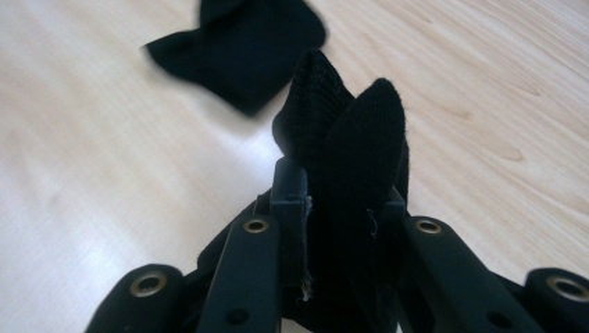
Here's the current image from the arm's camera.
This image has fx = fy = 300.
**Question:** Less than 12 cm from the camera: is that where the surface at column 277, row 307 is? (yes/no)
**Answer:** Yes

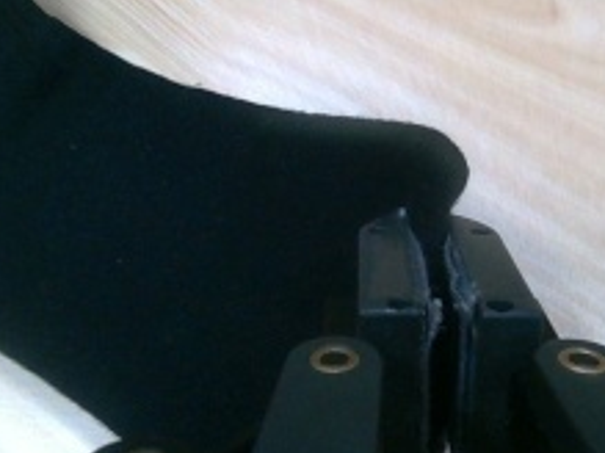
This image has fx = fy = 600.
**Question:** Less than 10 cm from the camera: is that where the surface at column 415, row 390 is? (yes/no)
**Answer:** Yes

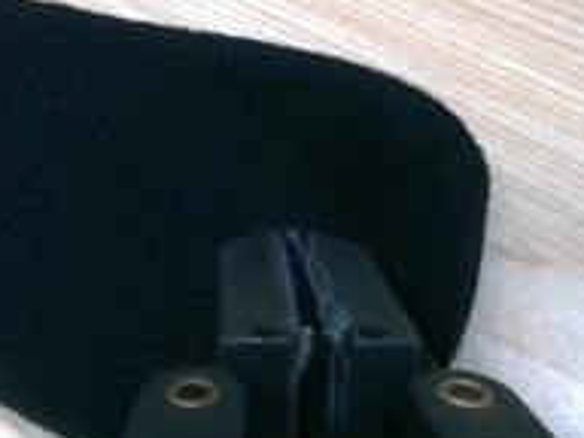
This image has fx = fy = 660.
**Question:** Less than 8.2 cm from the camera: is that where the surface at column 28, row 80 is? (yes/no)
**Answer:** No

